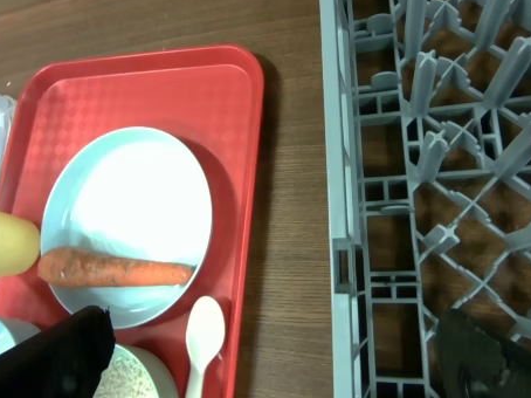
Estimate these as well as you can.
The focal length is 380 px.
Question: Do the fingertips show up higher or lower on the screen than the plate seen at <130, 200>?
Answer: Lower.

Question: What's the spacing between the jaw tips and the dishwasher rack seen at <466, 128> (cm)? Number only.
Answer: 23.6

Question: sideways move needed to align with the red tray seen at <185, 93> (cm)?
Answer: left by 8.8

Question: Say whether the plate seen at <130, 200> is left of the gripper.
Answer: Yes.

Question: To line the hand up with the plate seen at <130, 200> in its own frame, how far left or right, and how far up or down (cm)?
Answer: left by 13.9; down by 9.5

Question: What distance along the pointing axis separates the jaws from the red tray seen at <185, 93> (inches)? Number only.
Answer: 12.4

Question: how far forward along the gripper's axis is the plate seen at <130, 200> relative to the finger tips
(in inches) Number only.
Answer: 10.1

